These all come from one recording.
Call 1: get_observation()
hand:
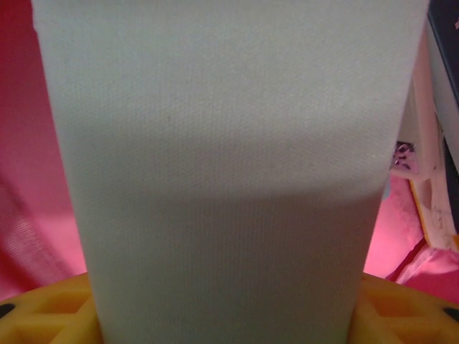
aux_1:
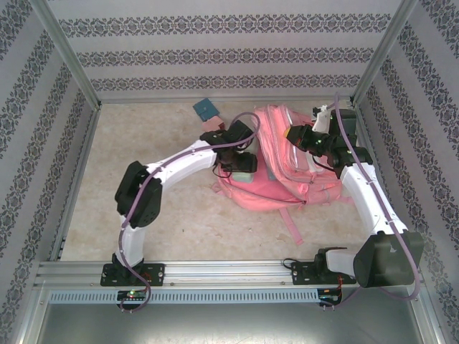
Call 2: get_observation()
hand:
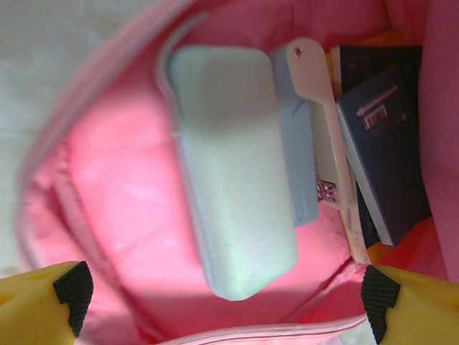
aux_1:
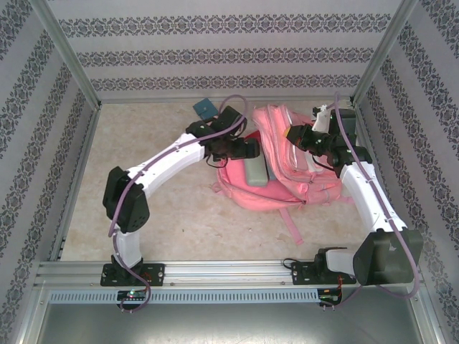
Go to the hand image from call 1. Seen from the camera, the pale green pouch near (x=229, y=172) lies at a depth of 0.04 meters.
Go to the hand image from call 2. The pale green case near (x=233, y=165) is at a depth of 0.19 meters.
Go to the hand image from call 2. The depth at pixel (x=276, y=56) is 0.21 meters.
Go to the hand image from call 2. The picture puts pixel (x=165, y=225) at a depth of 0.21 meters.
